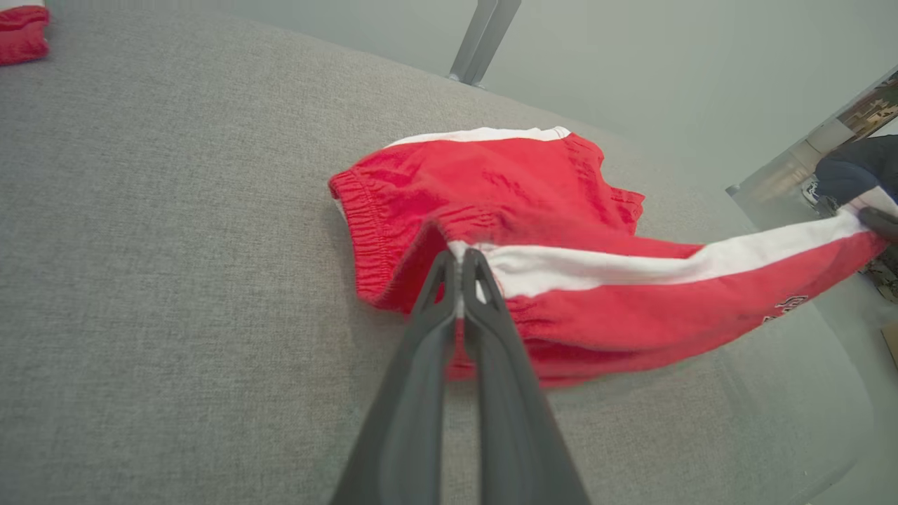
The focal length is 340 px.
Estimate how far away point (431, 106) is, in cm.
34.2
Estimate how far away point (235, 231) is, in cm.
18.6
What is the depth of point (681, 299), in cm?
15.3
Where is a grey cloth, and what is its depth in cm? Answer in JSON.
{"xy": [198, 348], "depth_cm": 15.2}
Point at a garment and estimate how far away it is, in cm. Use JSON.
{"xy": [693, 288], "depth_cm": 15.5}
